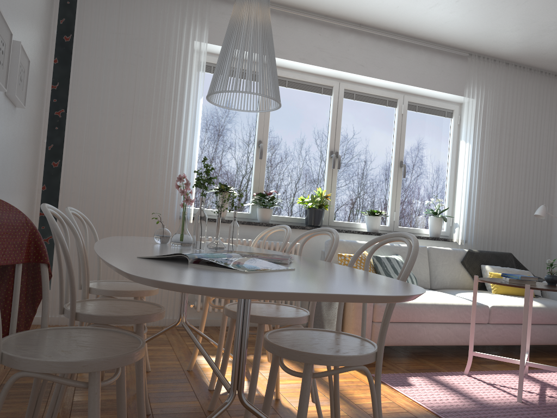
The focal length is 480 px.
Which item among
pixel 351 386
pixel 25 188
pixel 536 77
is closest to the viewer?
pixel 351 386

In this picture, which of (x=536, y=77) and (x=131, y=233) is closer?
(x=131, y=233)

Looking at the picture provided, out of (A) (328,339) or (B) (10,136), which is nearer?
(A) (328,339)

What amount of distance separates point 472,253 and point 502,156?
123 centimetres

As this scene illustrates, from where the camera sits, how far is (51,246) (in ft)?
12.5

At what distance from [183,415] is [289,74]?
341cm

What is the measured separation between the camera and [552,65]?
5238mm

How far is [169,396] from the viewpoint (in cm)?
245

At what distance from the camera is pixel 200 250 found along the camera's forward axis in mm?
2120

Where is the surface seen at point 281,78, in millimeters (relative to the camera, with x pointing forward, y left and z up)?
(4668, -29, 1348)

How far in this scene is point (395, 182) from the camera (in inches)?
200

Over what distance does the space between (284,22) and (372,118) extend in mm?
1346

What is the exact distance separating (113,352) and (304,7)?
3849mm

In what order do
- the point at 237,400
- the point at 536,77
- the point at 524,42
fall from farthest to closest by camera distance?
the point at 536,77, the point at 524,42, the point at 237,400

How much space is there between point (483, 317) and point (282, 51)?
9.38 feet

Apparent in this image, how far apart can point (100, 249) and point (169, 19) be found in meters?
2.92

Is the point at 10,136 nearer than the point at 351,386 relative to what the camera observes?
Yes

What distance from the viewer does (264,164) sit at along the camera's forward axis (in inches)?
181

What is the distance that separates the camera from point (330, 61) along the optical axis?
15.0 feet

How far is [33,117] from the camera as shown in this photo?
3.27m

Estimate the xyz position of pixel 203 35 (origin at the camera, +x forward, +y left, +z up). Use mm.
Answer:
(4105, 637, 1551)

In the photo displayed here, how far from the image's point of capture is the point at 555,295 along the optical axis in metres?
4.46

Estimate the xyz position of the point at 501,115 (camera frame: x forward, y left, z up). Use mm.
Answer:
(5167, -2392, 1090)
